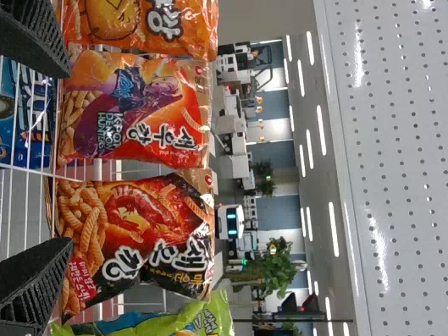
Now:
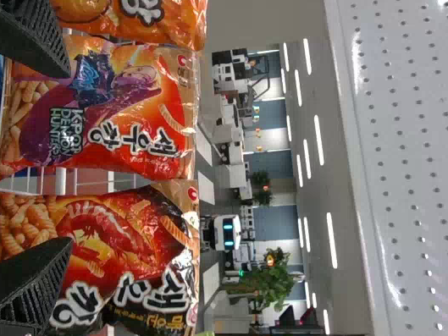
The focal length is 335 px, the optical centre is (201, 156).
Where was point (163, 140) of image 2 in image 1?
[184, 136]
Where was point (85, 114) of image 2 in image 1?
[124, 117]
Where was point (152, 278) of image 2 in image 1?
[179, 243]
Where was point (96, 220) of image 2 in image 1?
[135, 200]
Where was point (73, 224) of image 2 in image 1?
[117, 203]
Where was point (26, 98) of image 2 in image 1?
[78, 104]
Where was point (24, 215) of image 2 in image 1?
[79, 196]
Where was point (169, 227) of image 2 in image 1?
[191, 205]
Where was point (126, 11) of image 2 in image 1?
[152, 30]
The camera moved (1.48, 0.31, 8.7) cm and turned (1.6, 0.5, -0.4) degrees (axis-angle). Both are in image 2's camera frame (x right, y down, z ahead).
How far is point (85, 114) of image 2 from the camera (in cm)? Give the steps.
Match in image 1: (124, 117)
Lens distortion: small
Corrected for the turn = (124, 117) rotated by (-1.6, -0.5, 0.4) degrees = (121, 126)
Disparity in x = 121 - 85 = 36 px
Pixels from centre = 121 - 201 = -80 px
Depth = (focal length * move right - pixels from centre * move ahead) / disparity = (335 * 1.48 - (-80) * 8.7) / 36 = (495.8 - (-696)) / 36 = 1191.8 / 36 = 33.1 cm
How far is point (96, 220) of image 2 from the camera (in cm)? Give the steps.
Match in image 1: (135, 200)
Lens distortion: small
Corrected for the turn = (135, 200) rotated by (-1.6, -0.5, 0.4) degrees = (131, 209)
Disparity in x = 131 - 96 = 35 px
Pixels from centre = 131 - 201 = -70 px
Depth = (focal length * move right - pixels from centre * move ahead) / disparity = (335 * 1.48 - (-70) * 8.7) / 35 = (495.8 - (-609)) / 35 = 1104.8 / 35 = 31.6 cm
